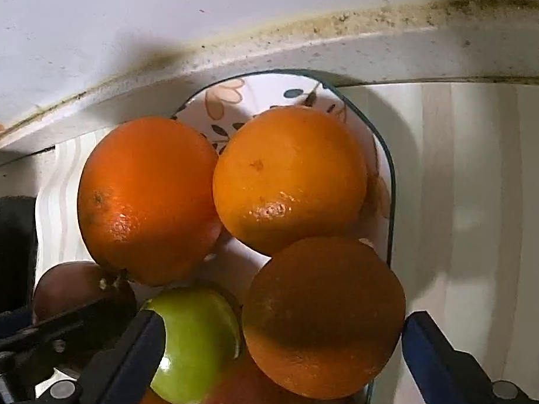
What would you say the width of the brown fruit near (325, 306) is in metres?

0.050 m

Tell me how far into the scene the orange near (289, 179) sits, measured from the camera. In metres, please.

0.128 m

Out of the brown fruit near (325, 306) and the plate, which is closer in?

the brown fruit

